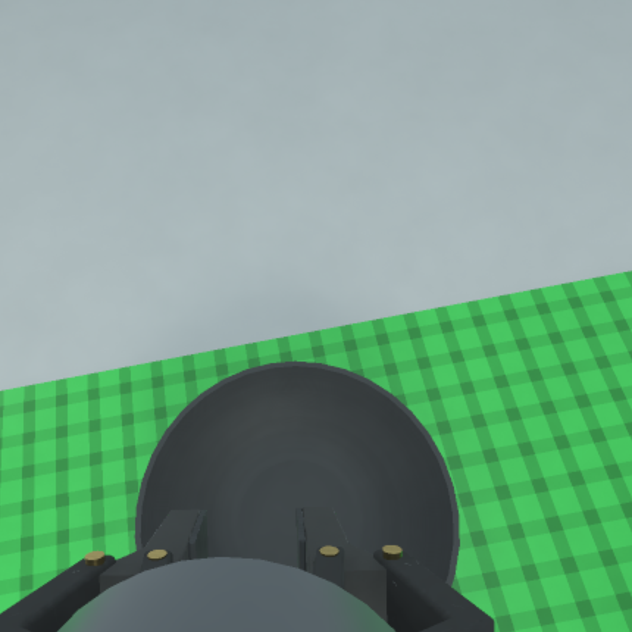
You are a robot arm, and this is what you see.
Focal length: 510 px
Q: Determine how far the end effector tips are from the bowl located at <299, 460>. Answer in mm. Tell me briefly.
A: About 149 mm from the bowl located at <299, 460>.
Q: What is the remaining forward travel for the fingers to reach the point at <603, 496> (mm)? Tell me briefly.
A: Something like 130 mm.
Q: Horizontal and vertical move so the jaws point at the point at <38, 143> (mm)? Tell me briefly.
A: Move the gripper 192 mm to the left and 207 mm up.
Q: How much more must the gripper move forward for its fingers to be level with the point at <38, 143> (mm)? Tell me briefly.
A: The point at <38, 143>: 288 mm.
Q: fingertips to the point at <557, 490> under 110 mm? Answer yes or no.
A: No.
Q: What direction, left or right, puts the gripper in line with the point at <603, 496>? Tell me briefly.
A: I'd say right.
